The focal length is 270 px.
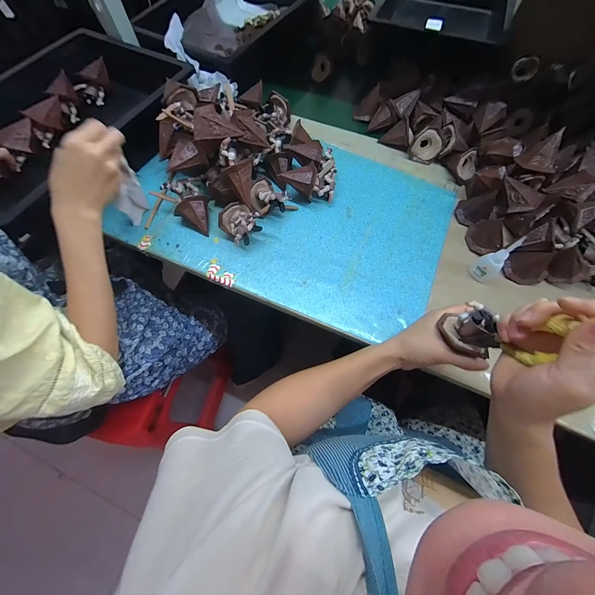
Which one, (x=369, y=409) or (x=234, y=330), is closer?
(x=369, y=409)

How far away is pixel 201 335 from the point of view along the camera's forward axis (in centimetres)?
63.6

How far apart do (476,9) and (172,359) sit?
1332 mm

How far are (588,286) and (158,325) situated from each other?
0.796m

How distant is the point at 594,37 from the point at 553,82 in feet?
0.701

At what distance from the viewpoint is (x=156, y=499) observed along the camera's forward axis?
19.4cm

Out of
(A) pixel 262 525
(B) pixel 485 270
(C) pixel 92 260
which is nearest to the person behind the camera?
(A) pixel 262 525

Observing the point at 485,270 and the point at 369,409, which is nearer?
the point at 485,270

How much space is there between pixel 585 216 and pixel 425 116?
0.341 metres

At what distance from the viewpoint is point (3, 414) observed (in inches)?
10.92

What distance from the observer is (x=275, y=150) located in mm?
512

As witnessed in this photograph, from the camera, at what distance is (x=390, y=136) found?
57.5 centimetres

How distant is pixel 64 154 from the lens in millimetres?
326

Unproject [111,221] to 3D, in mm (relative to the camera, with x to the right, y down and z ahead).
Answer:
(-345, -141, 499)

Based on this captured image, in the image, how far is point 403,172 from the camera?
55.7 centimetres

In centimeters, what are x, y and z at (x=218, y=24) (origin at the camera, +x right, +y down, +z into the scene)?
(-23.7, -81.4, 80.4)

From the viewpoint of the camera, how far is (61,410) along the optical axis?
321 millimetres

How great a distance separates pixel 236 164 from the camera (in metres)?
0.426

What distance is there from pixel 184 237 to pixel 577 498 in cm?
91.9

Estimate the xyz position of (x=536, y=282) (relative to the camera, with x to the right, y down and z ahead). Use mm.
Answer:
(394, -24, 444)

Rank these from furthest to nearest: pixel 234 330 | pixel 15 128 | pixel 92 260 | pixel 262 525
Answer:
pixel 234 330 > pixel 15 128 > pixel 92 260 > pixel 262 525

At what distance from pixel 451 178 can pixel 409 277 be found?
254mm

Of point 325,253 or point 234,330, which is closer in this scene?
point 325,253
